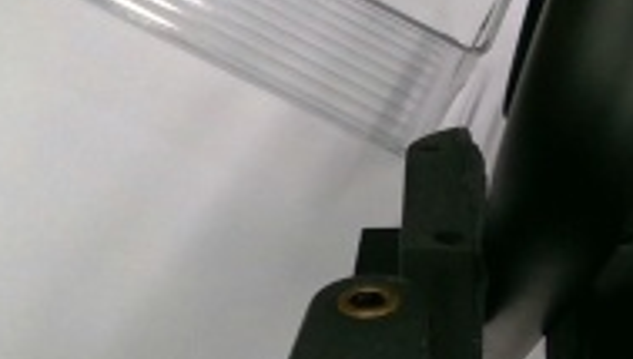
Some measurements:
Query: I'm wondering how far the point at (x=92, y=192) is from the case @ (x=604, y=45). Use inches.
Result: 10.1 in
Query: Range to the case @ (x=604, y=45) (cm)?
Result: 6.4 cm
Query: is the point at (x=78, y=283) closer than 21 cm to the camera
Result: No
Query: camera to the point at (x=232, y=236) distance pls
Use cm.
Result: 29.7 cm
